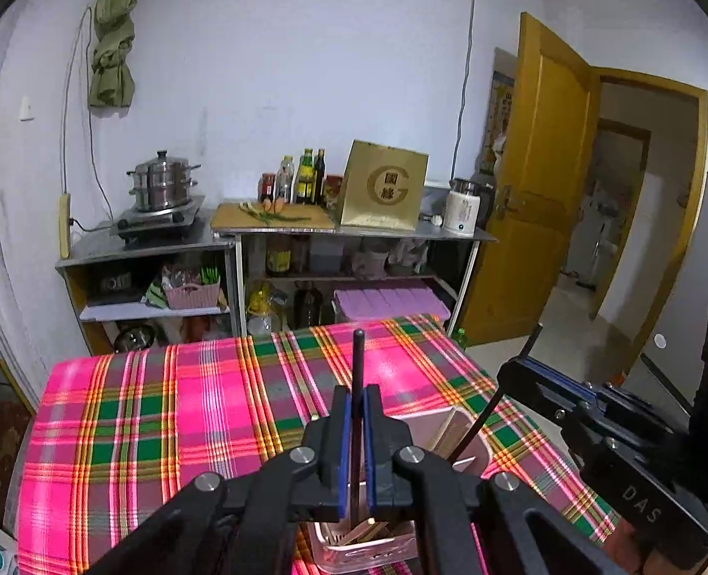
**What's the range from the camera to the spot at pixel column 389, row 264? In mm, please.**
The camera is 1590 millimeters from the spot at pixel column 389, row 264.

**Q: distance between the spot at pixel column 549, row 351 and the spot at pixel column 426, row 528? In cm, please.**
Estimated: 226.4 centimeters.

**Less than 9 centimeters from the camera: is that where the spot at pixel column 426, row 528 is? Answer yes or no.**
yes

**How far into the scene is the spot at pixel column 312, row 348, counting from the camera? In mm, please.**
About 521 millimeters.

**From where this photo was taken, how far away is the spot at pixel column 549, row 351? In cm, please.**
I'd say 182.1 centimeters.

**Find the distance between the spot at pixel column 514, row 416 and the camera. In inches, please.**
It's 16.2 inches away.

